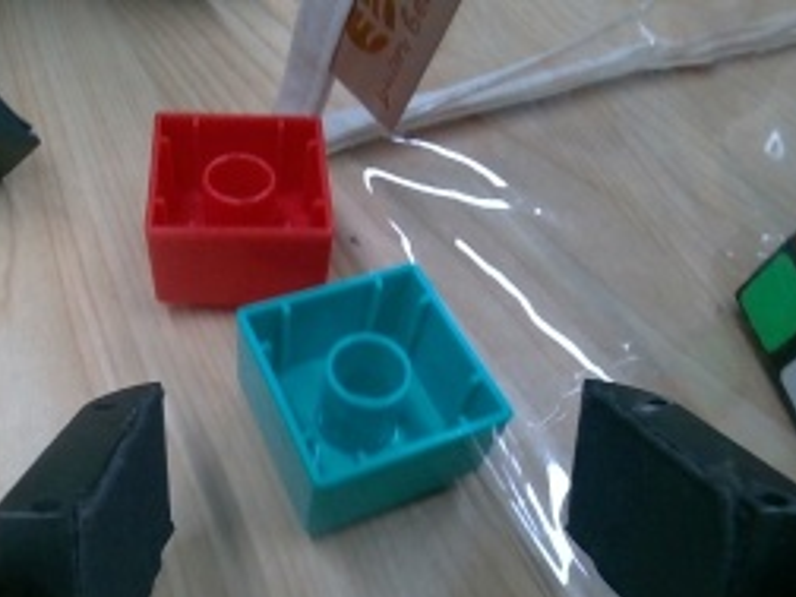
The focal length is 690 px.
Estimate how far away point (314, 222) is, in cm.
12.3
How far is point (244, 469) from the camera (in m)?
0.116
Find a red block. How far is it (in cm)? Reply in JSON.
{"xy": [241, 191], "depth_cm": 12.9}
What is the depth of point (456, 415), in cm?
10.7
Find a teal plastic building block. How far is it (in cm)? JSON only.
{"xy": [349, 339], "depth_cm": 10.4}
